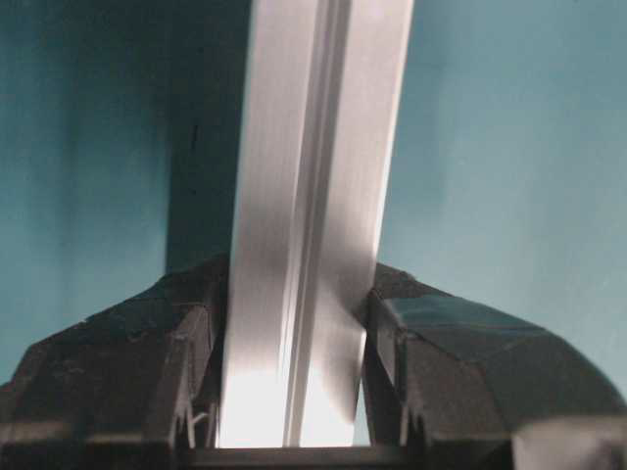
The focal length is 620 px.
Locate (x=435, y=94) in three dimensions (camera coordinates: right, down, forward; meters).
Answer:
(0.038, -0.039, 0.176)

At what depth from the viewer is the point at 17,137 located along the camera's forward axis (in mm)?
173

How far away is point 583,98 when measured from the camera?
178mm

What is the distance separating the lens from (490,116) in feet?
0.584

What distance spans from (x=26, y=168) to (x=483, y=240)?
0.438 ft

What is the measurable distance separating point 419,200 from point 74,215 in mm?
100

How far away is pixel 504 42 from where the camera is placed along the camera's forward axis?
0.174 meters

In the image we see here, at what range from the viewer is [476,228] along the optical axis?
0.185 metres

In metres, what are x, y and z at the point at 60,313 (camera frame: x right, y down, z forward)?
(-0.072, 0.025, 0.186)

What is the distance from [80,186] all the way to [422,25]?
0.106 meters

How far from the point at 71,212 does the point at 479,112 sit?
0.394 ft

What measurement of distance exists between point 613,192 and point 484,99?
4.9cm

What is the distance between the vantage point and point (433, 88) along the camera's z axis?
0.176 m

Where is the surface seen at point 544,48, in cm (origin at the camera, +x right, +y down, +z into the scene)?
(6.8, -5.1, 17.5)

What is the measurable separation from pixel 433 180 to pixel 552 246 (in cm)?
4.2

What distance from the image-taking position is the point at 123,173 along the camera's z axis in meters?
0.176

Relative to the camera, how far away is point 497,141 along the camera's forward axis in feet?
0.589

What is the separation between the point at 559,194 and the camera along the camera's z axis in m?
0.184
